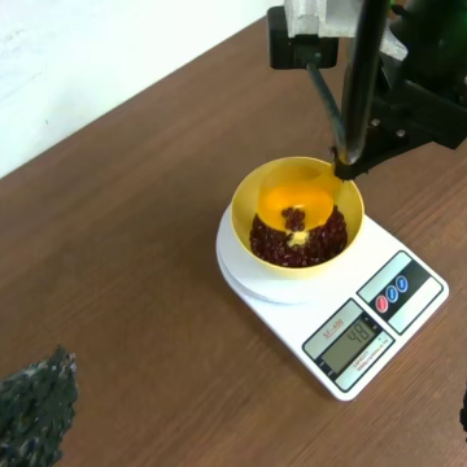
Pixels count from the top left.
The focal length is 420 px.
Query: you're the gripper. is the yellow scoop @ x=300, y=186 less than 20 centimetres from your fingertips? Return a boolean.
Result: False
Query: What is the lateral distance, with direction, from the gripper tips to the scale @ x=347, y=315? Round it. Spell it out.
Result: Right by six centimetres.
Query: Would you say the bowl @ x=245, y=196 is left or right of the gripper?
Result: Left.
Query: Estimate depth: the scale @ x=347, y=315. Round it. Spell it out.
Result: Thirty-nine centimetres.
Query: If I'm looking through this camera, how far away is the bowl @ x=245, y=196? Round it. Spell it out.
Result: Forty centimetres.
